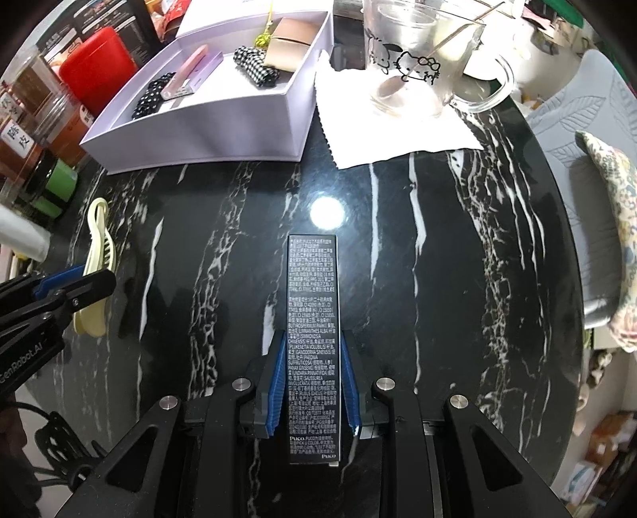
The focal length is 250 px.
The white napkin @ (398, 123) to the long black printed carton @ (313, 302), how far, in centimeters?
It comes to 15.7 cm.

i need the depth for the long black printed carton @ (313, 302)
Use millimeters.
The camera is 111 mm from the long black printed carton @ (313, 302).

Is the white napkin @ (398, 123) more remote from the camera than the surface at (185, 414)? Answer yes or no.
Yes

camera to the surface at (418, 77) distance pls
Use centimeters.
Estimated at 11.4 cm.

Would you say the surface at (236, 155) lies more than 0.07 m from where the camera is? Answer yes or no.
Yes

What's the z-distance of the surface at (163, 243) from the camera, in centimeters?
It's about 15.2 cm away.

